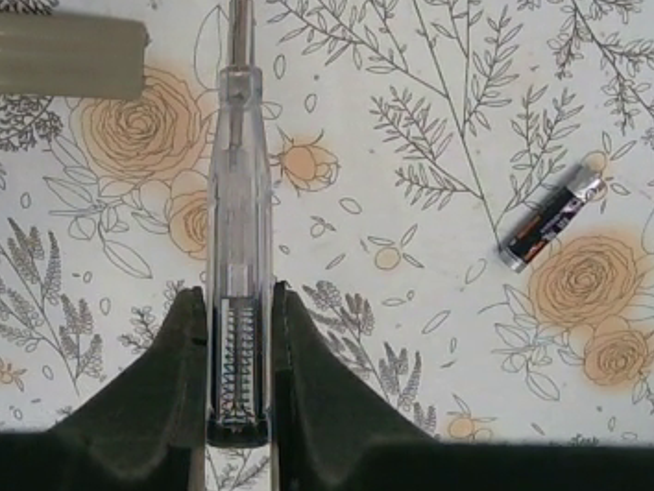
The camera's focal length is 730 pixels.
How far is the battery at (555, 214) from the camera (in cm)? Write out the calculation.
Real size: about 4.2 cm
Opposite edges: (507, 263), (597, 173)
Apparent size = sqrt((597 - 507)^2 + (263 - 173)^2) = 127 px
Depth = focal length * real size / apparent size = 730 * 4.2 / 127 = 24.1 cm
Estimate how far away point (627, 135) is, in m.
0.24
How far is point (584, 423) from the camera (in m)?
0.30
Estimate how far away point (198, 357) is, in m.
0.10
